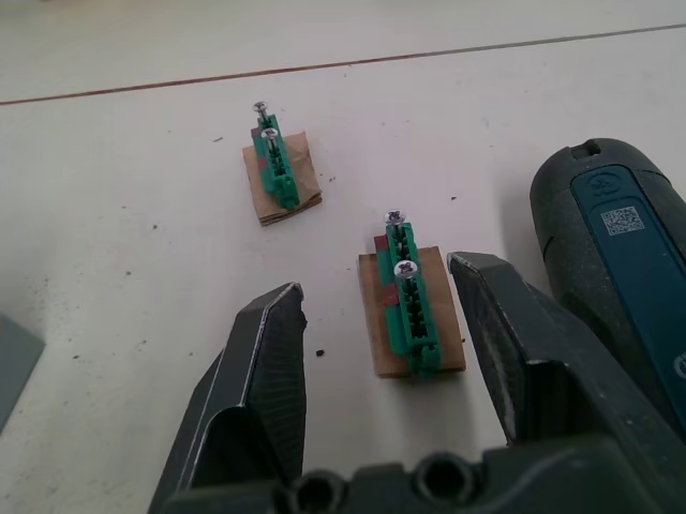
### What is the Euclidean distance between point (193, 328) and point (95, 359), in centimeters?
2.9

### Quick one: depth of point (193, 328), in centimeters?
12.5

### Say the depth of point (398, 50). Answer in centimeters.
21.5

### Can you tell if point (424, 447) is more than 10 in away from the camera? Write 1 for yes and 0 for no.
0

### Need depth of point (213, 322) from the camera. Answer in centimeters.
12.6

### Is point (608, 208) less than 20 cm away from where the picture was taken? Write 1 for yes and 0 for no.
1

